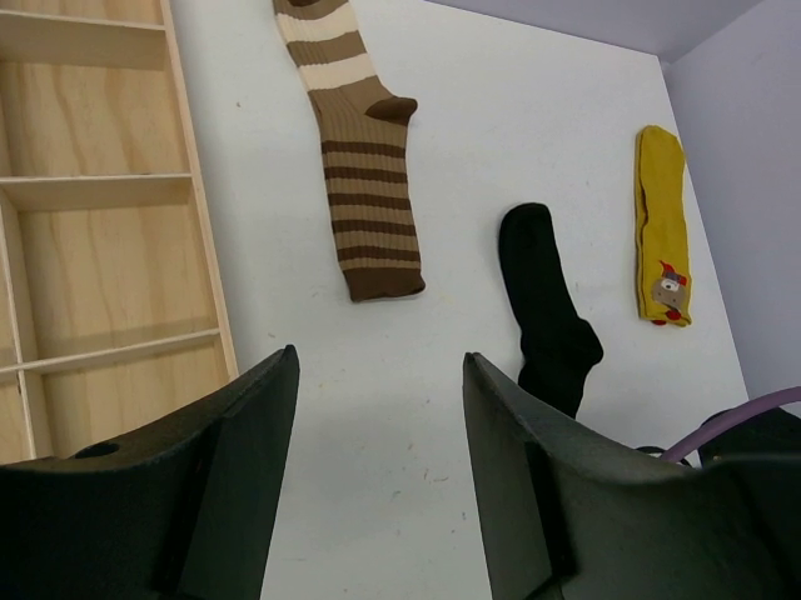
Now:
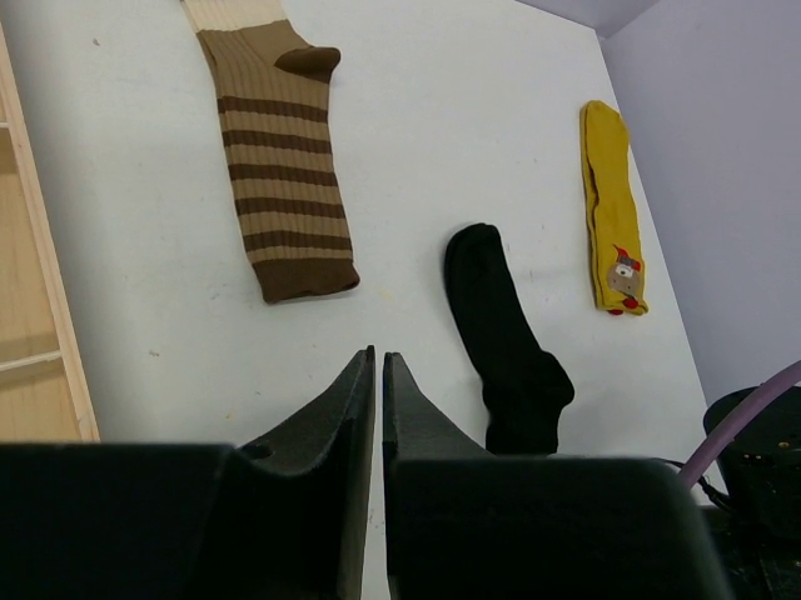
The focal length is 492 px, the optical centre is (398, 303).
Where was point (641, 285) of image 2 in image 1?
[686, 299]
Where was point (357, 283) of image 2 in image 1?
[423, 288]
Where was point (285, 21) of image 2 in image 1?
[375, 77]
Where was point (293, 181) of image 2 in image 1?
[376, 206]
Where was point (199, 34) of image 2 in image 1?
[309, 92]
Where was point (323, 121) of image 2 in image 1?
[401, 157]
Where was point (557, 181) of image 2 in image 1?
[608, 202]
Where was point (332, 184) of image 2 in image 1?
[406, 208]
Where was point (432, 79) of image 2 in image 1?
[495, 115]
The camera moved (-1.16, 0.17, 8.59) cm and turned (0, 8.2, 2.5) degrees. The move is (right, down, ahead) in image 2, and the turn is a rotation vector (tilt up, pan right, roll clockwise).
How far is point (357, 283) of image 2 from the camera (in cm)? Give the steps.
Match in image 1: (423, 288)
Lens distortion: small
Without the rotation = (423, 288) rotated by (0, -8.2, -2.5) degrees = (352, 288)
Shift in x = 352 - 357 = -5 px, too small to triangulate
Depth by eye ≈ 34.8 cm
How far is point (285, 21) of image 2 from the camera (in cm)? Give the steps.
Match in image 1: (375, 77)
Lens distortion: small
Without the rotation = (375, 77) rotated by (0, -8.2, -2.5) degrees = (293, 76)
Shift in y = 76 - 21 = 55 px
Pixels from centre = 76 - 303 = -227 px
Depth = (focal length × move down - pixels from centre × move ahead) / shift = (492 × 0.17 - (-227) × 8.59) / 55 = (83.64 - (-1949.93)) / 55 = 2033.57 / 55 = 37.0 cm
